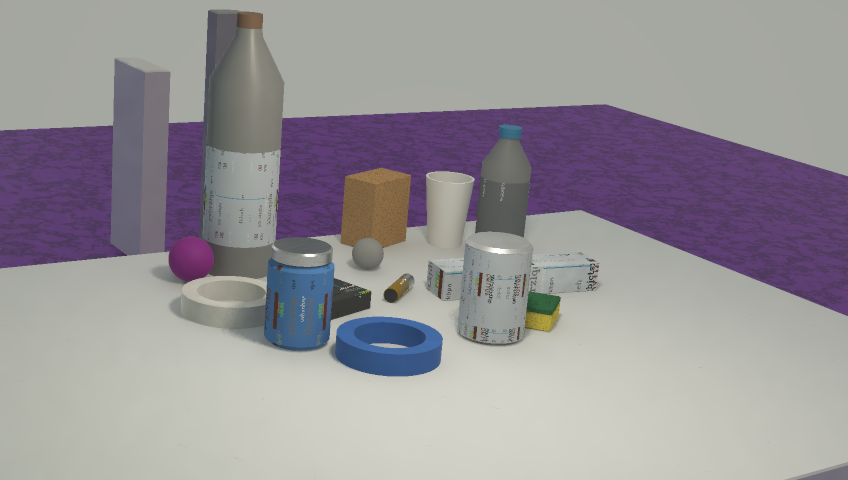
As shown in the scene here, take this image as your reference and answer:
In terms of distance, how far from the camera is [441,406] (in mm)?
1298

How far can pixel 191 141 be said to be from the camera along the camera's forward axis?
6.039m

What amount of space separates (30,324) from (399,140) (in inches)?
199.46

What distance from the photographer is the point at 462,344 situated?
146.7 cm

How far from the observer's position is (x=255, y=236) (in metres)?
1.605

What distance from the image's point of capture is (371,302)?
1575 millimetres

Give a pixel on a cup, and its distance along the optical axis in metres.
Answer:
(447,207), 1.794 metres

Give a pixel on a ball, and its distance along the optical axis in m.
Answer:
(191, 258), 1.562 m

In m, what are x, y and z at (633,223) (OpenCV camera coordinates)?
(0.824, -0.065, 5.316)

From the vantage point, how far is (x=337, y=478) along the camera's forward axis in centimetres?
113.3

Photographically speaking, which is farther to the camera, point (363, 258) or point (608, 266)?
point (608, 266)

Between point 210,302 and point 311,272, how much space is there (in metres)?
0.141

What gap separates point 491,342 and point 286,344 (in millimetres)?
226

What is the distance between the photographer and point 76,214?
4772mm

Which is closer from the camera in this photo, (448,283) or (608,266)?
(448,283)

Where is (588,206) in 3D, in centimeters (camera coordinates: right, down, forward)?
(67.1, -13.7, 551.8)

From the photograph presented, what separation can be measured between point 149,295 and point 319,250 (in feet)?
0.827

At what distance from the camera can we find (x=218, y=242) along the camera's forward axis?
1.605 meters

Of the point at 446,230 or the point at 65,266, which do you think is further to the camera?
the point at 446,230
